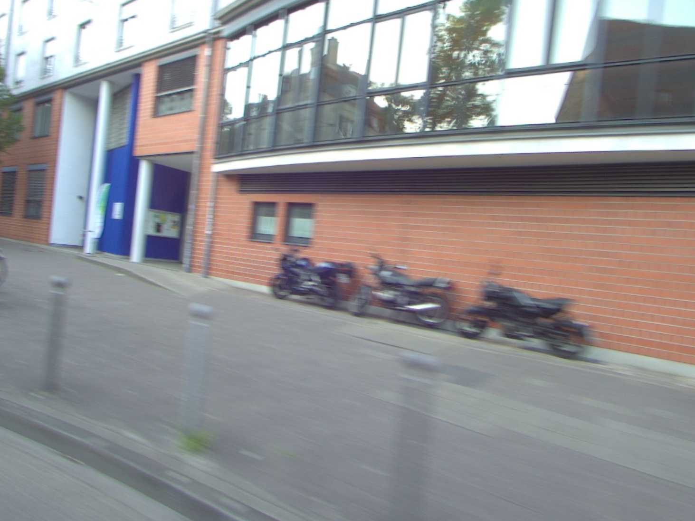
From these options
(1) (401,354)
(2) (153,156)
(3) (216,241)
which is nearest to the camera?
(1) (401,354)

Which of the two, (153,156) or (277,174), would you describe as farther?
(153,156)

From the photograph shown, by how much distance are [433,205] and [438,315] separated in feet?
6.96

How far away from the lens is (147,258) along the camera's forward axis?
18077 mm

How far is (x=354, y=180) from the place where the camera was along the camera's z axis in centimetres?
1076

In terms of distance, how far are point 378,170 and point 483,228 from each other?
269 cm

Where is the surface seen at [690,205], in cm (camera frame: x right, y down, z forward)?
(504, -78, 730)

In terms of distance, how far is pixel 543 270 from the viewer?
8383 mm

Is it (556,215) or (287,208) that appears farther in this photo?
(287,208)

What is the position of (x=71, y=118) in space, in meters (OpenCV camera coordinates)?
(-12.61, -6.24, 20.66)

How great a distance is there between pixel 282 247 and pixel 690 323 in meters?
8.22

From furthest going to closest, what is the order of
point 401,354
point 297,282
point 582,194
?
point 297,282
point 582,194
point 401,354

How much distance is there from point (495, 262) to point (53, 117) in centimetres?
2106

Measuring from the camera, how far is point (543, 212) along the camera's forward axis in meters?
8.43

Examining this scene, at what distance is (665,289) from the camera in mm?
7425

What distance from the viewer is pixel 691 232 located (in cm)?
729

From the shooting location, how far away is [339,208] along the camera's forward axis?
11.0m

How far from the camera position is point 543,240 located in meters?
8.40

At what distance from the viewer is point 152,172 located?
1777cm

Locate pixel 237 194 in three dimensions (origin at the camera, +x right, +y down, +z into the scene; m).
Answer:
(-3.12, -1.79, 13.05)

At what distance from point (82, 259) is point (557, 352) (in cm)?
1514

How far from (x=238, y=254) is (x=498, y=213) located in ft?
23.2

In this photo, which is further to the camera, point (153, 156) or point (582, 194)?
point (153, 156)
